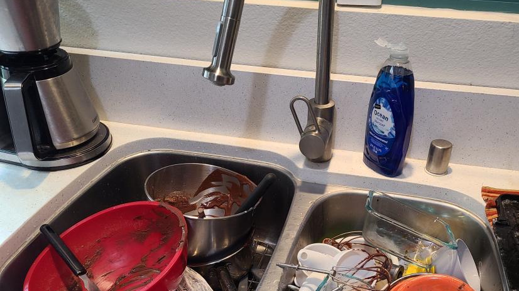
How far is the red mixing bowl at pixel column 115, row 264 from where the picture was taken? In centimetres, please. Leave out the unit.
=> 96.9
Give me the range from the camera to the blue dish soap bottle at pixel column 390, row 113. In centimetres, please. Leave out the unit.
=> 95.0
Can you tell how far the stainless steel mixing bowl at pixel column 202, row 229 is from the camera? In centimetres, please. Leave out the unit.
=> 96.3
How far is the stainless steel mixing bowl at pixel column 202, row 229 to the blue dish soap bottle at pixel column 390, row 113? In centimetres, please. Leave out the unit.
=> 37.1
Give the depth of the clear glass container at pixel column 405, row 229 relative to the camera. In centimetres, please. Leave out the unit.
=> 96.0
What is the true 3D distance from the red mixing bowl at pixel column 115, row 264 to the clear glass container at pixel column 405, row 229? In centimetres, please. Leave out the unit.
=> 49.6
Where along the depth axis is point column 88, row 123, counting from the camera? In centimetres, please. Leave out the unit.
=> 104.3
